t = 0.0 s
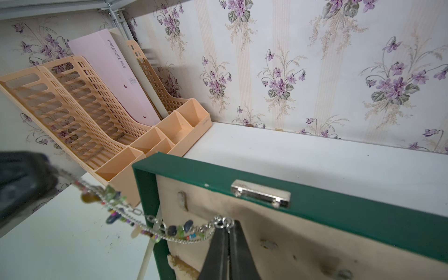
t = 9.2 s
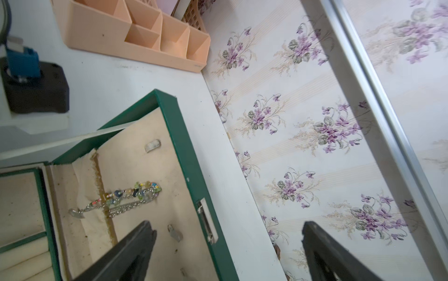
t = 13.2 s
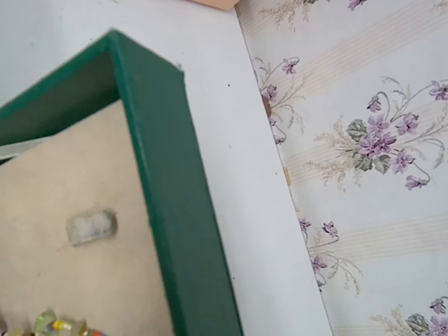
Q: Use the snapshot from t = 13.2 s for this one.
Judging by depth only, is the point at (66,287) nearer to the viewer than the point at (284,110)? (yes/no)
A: Yes
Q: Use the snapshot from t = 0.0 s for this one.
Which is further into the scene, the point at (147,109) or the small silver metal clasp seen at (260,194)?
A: The point at (147,109)
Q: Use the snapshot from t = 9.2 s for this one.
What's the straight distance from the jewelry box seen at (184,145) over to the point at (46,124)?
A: 4.2 in
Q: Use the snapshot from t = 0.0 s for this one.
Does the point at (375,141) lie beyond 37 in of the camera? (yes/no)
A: No
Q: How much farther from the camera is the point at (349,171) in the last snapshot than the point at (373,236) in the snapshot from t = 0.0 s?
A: 15.0 in
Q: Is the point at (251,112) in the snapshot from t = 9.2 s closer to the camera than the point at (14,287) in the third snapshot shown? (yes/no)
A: No
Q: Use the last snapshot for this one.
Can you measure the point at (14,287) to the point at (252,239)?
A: 11.8 in
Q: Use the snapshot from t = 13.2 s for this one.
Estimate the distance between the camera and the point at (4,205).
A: 4.5 in
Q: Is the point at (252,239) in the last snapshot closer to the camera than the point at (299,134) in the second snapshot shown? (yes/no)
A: Yes
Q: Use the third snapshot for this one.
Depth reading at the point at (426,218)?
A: 15.8 in
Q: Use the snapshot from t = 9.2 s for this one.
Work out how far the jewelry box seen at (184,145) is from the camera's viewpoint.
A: 5.7 in
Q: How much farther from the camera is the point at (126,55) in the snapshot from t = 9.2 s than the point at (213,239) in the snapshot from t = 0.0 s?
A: 10.2 in
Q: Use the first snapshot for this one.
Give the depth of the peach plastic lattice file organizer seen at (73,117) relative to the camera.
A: 18.5 in
